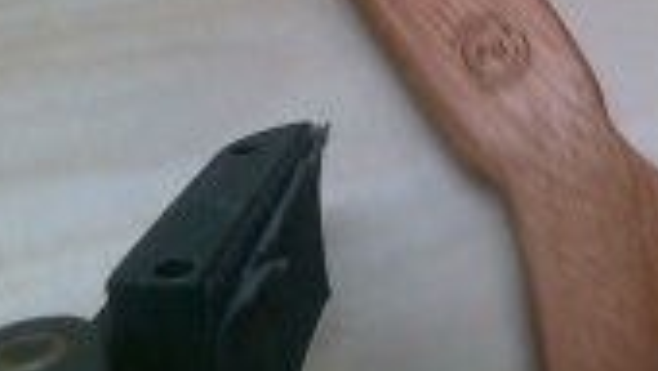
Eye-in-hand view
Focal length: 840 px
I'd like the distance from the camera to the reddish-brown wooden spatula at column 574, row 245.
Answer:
11.9 cm
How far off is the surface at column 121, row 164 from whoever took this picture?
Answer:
13.1 cm
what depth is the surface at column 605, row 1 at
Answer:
13.2 cm
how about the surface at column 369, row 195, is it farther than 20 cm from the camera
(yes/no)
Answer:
no
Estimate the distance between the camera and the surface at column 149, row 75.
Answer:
13.4 cm
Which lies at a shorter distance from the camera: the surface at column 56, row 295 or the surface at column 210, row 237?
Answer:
the surface at column 210, row 237
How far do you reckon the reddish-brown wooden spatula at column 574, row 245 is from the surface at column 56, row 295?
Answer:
7.4 cm
